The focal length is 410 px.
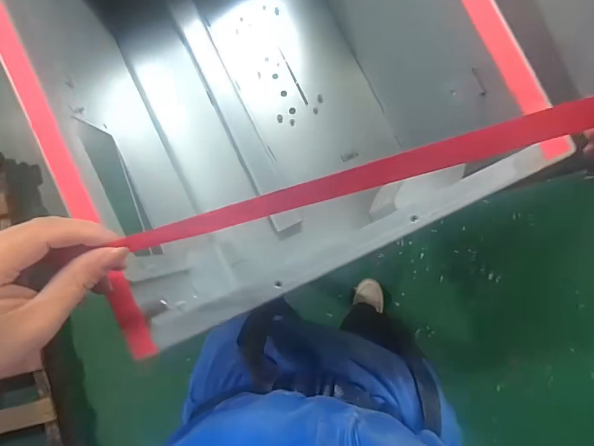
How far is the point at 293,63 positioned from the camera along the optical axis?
22.69 inches

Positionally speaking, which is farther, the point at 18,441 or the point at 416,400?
the point at 18,441

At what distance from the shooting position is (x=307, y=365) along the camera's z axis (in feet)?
1.390

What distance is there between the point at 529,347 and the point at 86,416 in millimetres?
1365

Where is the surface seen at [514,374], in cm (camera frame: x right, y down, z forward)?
(65.6, 45.8, 126.2)

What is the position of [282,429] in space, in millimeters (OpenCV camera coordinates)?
(-9, 125, 249)

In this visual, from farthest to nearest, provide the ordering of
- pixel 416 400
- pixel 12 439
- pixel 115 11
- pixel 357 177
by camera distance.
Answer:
pixel 12 439
pixel 115 11
pixel 416 400
pixel 357 177

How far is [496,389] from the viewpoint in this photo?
128.0 centimetres

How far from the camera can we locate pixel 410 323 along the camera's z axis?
124.6 cm

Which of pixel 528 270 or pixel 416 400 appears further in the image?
pixel 528 270

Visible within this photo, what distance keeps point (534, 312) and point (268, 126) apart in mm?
1063

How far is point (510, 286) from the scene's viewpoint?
1.249 meters

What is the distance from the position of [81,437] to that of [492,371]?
1284 mm

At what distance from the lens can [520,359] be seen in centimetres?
125.2

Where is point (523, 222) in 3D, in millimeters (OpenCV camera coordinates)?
(648, -3, 1196)

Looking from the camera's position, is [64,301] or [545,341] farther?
[545,341]

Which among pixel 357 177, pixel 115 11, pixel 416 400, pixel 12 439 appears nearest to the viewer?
pixel 357 177

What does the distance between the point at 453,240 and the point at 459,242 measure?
17mm

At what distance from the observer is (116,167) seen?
16.05 inches

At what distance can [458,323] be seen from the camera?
1.325 metres

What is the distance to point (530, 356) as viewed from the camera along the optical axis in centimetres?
124.0

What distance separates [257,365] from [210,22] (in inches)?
18.42

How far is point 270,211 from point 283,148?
15.19 inches
